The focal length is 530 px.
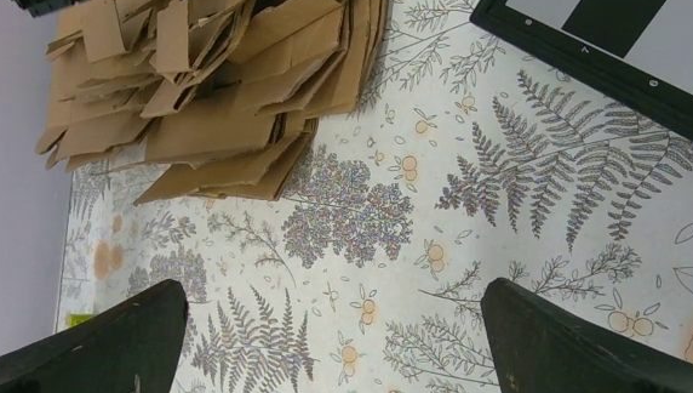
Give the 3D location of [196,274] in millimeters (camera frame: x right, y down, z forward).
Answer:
(-138, 72, 477)

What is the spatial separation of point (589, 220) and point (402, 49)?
164mm

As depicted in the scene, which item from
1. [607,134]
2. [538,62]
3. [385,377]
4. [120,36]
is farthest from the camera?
[120,36]

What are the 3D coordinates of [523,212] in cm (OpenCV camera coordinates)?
(9.5, 0.9, 28.1)

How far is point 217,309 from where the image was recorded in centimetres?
45.0

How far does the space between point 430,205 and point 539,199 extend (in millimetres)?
67

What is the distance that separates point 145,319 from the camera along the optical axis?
11.6 cm

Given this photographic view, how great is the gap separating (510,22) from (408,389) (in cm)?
21.6

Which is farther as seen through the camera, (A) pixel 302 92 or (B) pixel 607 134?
(A) pixel 302 92

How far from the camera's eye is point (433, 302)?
31.0cm

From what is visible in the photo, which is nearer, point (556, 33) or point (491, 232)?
point (556, 33)

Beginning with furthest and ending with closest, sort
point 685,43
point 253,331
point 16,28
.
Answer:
point 16,28, point 253,331, point 685,43

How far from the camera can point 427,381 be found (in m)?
0.306

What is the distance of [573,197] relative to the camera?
0.265 metres

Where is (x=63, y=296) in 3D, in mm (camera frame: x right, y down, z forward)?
(-379, 134, 684)

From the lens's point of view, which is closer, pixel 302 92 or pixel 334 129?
pixel 302 92

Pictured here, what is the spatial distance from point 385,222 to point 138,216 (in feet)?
1.111

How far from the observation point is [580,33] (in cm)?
25.4

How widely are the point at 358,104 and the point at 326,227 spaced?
0.292 feet

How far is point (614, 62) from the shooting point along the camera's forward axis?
242mm

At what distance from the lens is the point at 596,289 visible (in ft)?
0.827

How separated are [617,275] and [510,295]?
149 mm

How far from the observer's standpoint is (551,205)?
272 mm
